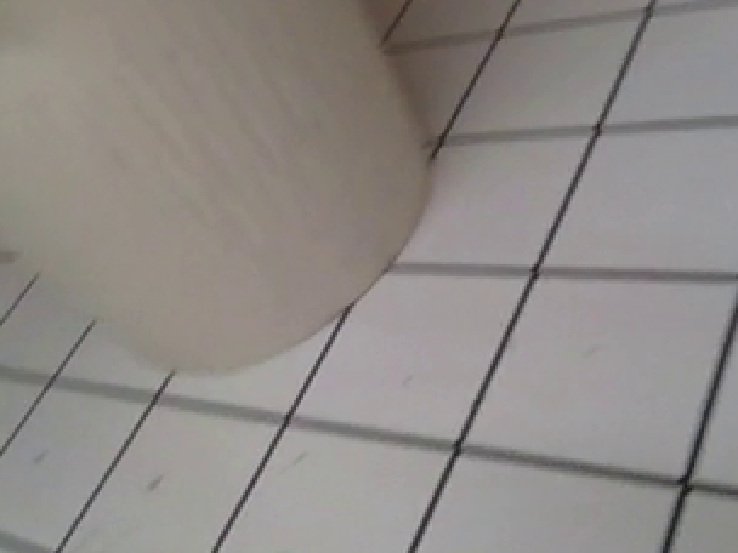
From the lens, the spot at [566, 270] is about 45.2 centimetres away.
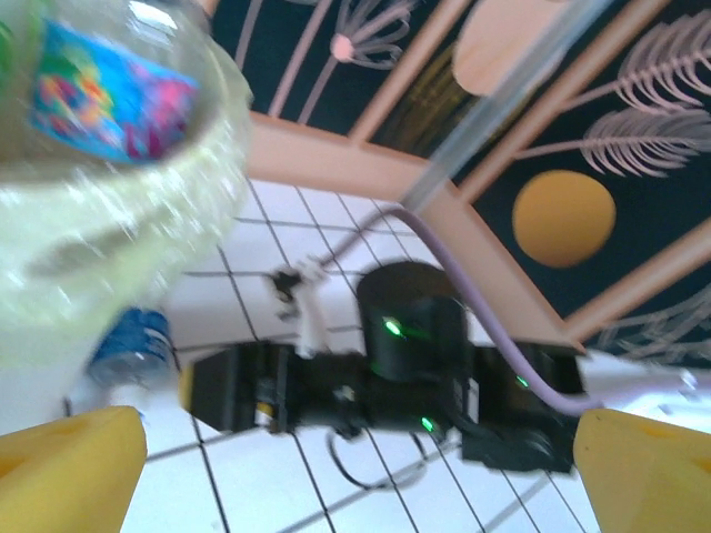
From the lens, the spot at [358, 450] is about 50.2 centimetres away.
